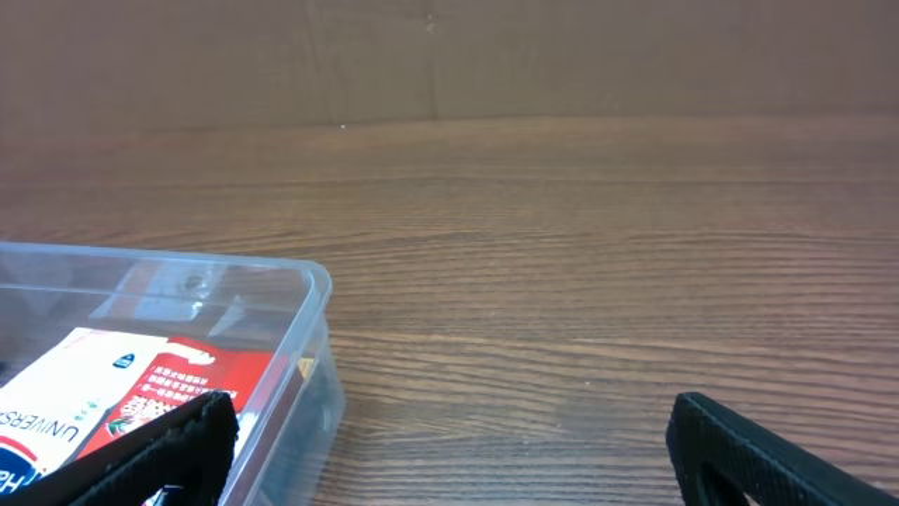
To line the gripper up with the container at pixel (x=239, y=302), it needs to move 11.8 cm to the left.
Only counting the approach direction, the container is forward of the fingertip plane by 15.0 cm.
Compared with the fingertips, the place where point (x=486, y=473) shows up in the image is lower.
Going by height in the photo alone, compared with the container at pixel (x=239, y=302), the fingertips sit lower.
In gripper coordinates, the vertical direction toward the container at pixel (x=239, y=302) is down.
